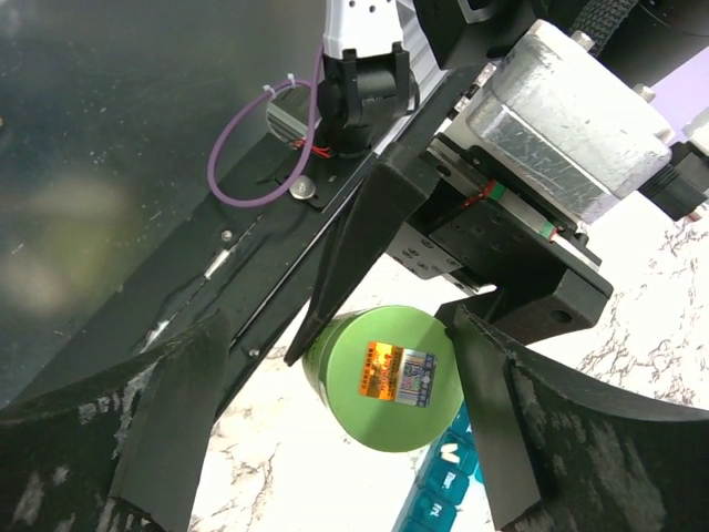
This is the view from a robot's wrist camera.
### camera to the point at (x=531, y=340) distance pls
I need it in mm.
175 mm

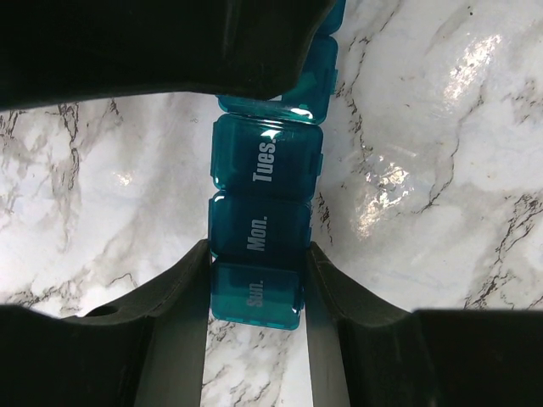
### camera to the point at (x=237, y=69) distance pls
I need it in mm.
81 mm

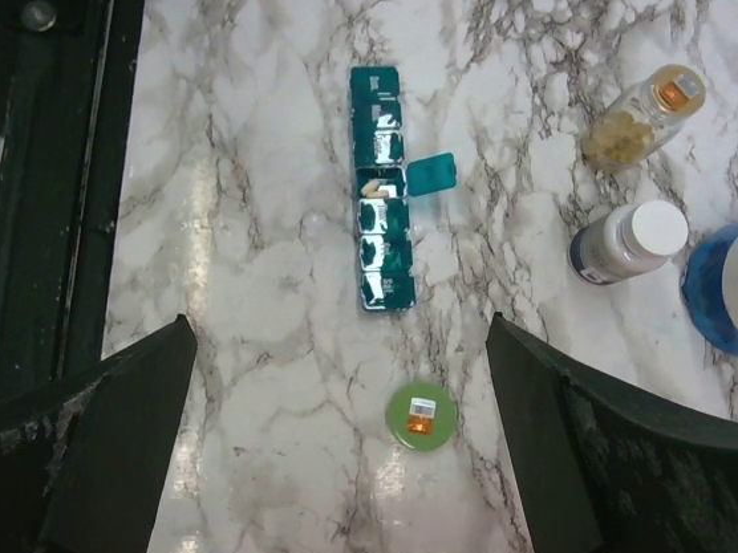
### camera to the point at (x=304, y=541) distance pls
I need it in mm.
375 mm

